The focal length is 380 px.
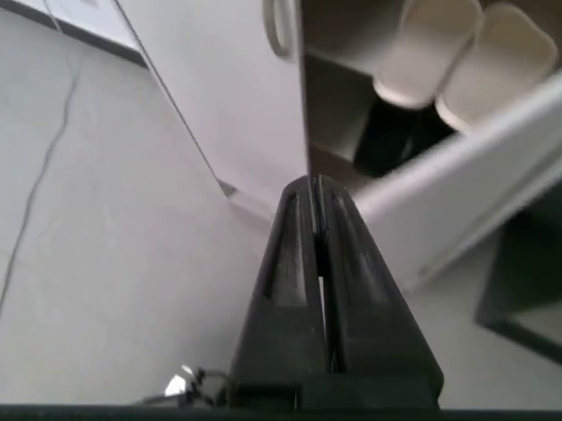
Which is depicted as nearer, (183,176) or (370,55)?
(370,55)

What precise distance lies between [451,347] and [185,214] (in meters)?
0.82

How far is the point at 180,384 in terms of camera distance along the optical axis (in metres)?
0.98

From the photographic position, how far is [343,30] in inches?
21.98

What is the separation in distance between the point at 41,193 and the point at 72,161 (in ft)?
0.46

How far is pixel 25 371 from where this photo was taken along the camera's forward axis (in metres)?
1.08

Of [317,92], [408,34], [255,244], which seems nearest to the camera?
[408,34]

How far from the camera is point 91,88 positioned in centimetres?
137.4

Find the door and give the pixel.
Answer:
[500, 152]

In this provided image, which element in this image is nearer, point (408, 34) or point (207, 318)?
point (408, 34)

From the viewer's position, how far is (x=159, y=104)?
129.9cm

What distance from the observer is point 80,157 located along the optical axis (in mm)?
1294

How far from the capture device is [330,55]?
1.770ft

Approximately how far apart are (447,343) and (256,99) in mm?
805

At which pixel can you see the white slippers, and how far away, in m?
[499, 64], 0.464 m

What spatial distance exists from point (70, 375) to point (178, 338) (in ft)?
1.04

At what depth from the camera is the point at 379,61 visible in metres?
0.52

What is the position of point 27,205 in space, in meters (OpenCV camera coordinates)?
(-0.833, -0.018, 1.259)

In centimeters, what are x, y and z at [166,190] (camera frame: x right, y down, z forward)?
(-35.9, -6.5, 120.4)
